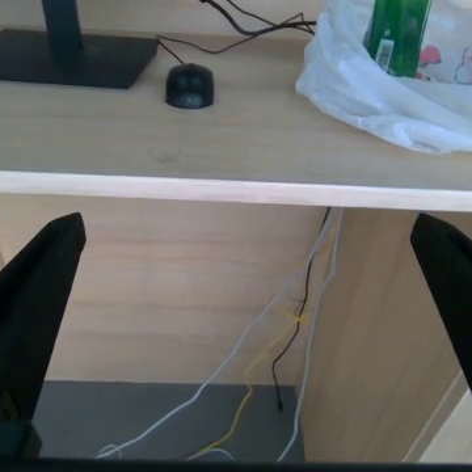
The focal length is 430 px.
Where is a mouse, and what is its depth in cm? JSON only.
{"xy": [189, 87], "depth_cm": 42.4}
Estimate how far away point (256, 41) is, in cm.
65.7
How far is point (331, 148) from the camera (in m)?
0.363
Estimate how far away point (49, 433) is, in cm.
109.0
